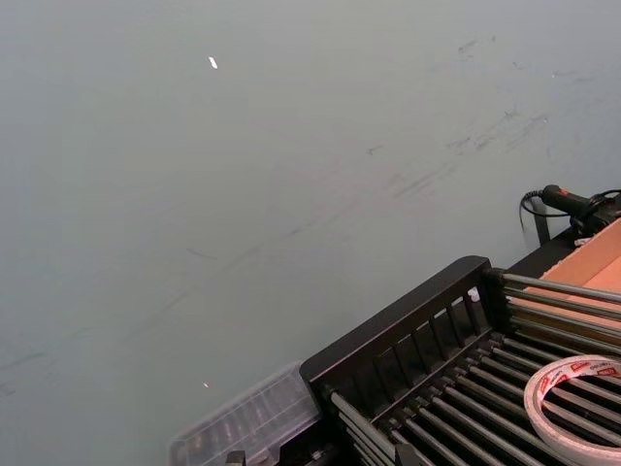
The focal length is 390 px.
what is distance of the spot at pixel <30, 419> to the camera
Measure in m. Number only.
0.427
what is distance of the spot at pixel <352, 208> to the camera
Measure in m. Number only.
0.488
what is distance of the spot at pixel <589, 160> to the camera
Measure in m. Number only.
0.656
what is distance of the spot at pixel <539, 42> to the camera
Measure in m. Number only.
0.534
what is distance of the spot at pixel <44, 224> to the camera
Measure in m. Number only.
0.379
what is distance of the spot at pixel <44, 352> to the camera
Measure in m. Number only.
0.413
